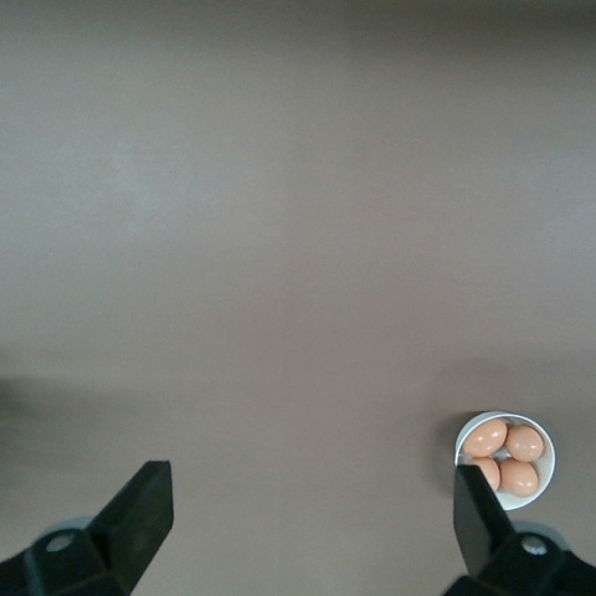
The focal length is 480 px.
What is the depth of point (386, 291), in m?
0.585
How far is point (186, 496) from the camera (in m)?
0.608
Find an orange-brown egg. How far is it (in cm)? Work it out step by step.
Position in the image: (524, 441)
Endpoints: (505, 443), (543, 443)
Span in pixels = 543 - 505 = 38 px
Physical span ≈ 4.3 cm
Depth = focal length × physical span / span in pixels = 480 × 4.3 / 38 = 54.3 cm
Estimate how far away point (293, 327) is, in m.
0.588
